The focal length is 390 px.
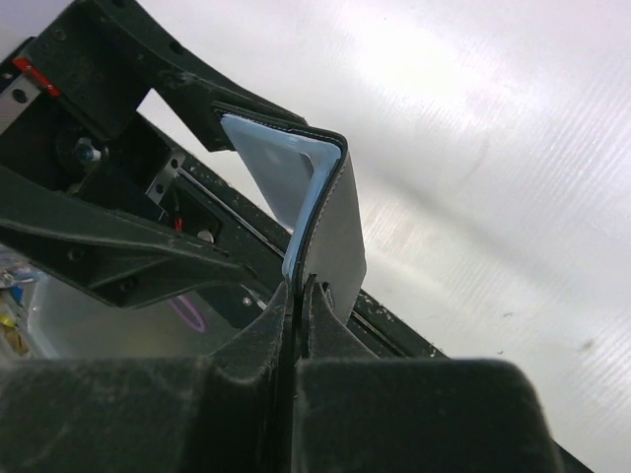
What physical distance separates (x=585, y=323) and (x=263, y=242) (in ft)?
1.100

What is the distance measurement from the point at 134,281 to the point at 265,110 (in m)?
0.110

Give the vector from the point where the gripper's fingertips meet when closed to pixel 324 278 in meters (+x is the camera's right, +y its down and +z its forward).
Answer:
(0.009, -0.003, 0.014)

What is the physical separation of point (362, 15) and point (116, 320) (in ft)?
1.970

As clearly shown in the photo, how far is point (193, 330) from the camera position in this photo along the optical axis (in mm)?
556

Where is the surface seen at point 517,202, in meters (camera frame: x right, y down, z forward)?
(0.169, -0.031, 0.327)

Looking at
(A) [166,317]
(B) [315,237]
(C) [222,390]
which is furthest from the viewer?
(A) [166,317]

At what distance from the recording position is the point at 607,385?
0.306 metres

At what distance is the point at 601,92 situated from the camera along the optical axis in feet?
0.949

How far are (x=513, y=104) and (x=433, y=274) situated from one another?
163mm

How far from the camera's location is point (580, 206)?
0.304m

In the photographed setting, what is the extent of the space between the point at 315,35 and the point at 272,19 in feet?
0.209

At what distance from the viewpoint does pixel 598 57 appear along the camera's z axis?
288 mm

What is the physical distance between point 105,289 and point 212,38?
410mm

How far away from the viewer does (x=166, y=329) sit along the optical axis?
0.589 meters

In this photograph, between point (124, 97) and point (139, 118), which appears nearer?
point (124, 97)

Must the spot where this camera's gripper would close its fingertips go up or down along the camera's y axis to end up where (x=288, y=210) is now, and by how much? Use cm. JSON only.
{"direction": "up", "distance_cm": 3.6}

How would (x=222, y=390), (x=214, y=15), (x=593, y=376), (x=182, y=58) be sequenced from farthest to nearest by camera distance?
(x=214, y=15) > (x=593, y=376) > (x=182, y=58) > (x=222, y=390)

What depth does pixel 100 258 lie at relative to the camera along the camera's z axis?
7.09 inches

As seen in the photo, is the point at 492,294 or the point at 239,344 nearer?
the point at 239,344

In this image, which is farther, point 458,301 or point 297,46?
point 297,46

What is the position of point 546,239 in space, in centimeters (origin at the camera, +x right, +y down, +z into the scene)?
(19.0, 0.1, 31.8)

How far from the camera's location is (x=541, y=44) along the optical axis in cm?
30.6

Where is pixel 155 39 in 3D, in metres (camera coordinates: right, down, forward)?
(-0.081, -0.099, 0.191)

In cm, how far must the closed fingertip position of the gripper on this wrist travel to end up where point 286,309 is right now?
3.9

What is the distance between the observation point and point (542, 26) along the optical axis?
305 millimetres

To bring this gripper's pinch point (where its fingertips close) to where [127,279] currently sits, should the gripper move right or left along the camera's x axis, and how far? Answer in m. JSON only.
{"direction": "left", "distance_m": 0.090}
